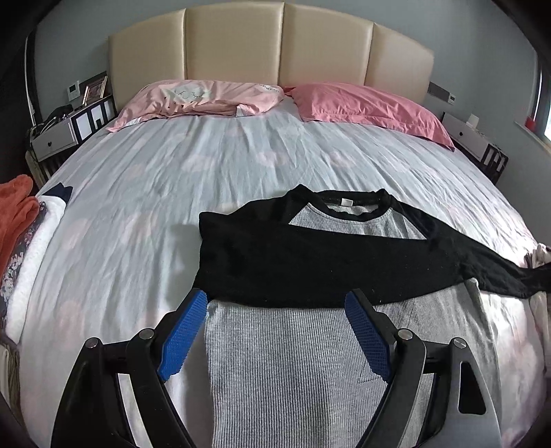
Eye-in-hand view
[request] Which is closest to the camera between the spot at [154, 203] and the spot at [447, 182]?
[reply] spot at [154, 203]
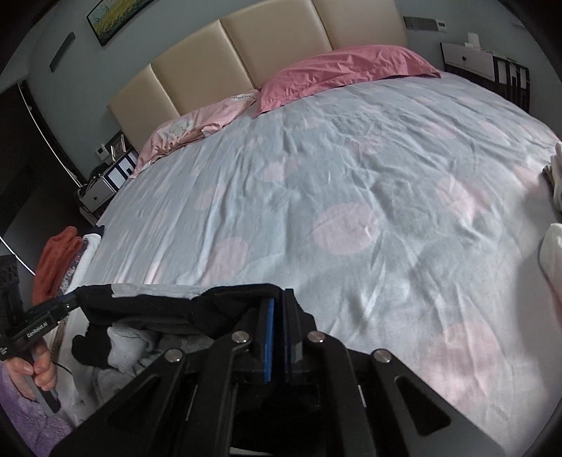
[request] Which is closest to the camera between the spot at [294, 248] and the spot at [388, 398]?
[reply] spot at [388, 398]
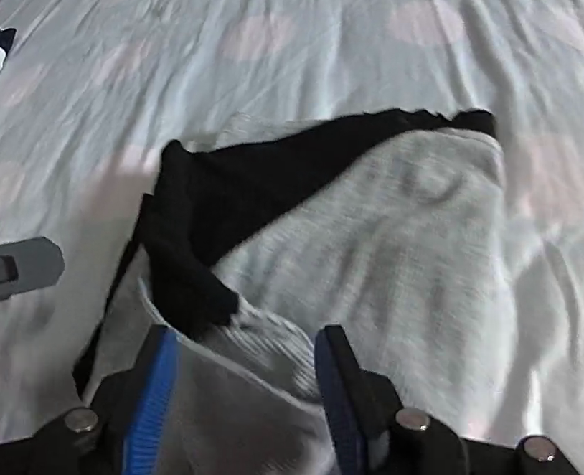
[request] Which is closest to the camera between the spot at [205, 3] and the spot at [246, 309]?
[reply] spot at [246, 309]
